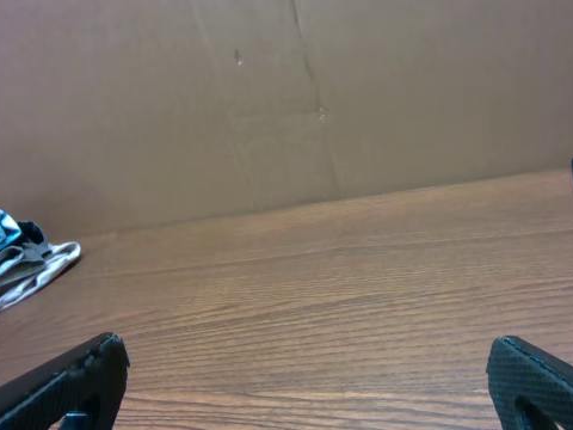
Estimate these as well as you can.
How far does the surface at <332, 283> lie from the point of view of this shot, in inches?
17.3 inches or so.
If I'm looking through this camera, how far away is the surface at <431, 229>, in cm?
Its depth is about 48.4 centimeters.
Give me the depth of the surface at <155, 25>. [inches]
22.9 inches, roughly.
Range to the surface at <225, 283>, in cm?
I'd estimate 50.2 centimeters.
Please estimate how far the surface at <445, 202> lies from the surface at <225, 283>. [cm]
Roughly 32.5 centimeters.
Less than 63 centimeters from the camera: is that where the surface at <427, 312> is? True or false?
true
